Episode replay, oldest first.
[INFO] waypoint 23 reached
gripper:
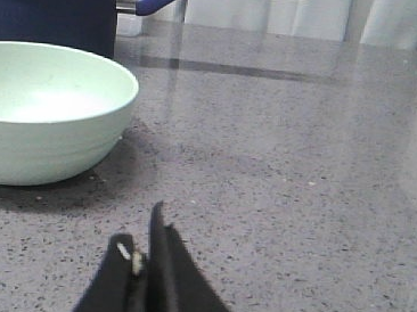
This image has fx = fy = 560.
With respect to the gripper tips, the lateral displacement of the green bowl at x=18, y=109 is 8.5cm to the left.
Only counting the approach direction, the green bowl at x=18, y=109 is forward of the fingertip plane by 26.3cm.
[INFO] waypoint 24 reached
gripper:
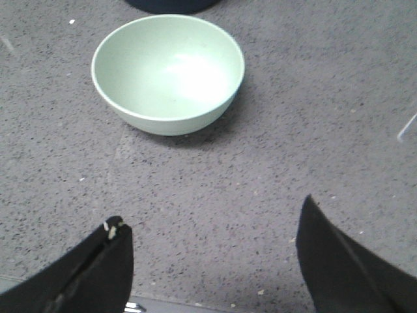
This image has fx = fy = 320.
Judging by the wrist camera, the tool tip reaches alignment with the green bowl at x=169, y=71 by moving up.
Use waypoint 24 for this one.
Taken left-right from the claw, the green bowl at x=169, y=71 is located 4.6cm to the left.
